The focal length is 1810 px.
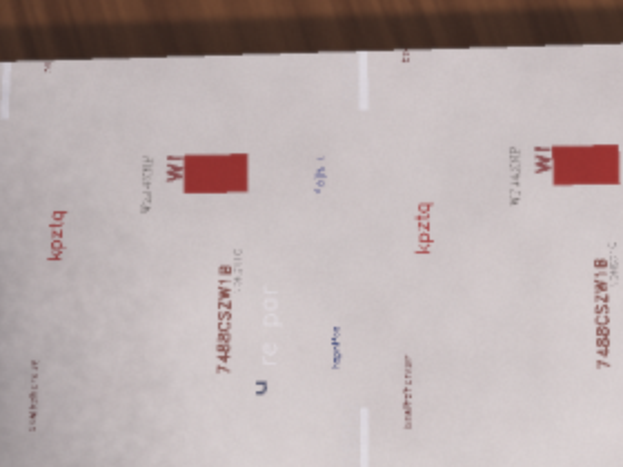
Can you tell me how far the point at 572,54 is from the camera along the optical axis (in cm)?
49.6

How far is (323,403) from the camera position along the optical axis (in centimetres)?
48.2

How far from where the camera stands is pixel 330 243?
49.2 cm

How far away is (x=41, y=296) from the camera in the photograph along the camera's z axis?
0.498 meters

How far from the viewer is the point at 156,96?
0.507 m

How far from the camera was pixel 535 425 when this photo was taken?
474mm
